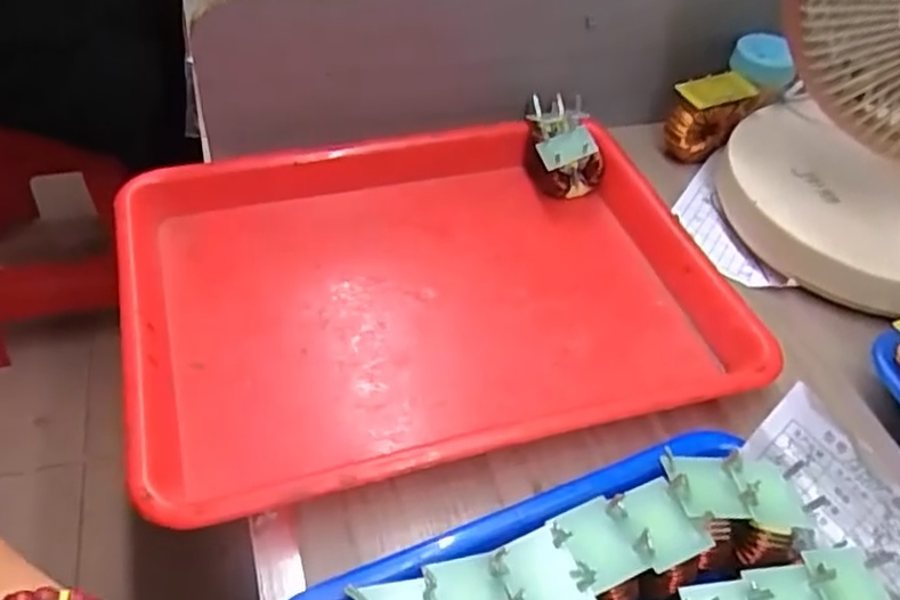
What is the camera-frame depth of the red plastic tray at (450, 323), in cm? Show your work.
Edge pixels: (127, 490), (777, 339)
Physical size across the view ≈ 38.9 cm
Apparent size = sqrt((777 - 127)^2 + (490 - 339)^2) = 667 px
Focal length ≈ 740 px
Distance from the camera = focal length * physical size / apparent size = 740 * 38.9 / 667 = 43.2 cm
